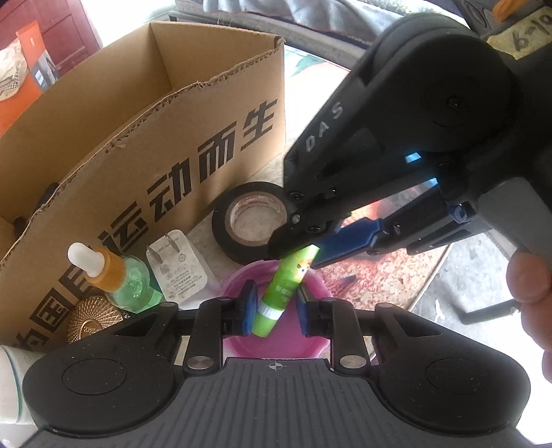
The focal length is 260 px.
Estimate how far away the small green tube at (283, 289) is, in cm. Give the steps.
True span ≈ 1.3 cm
Edges: (270, 282), (292, 294)
Apparent span = √((292 − 270)² + (294 − 282)²) = 25 px
Distance = focal length × true span / apparent span = 260 × 1.3 / 25 = 13.5 cm
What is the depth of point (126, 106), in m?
0.258
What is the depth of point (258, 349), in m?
0.143
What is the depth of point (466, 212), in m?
0.077
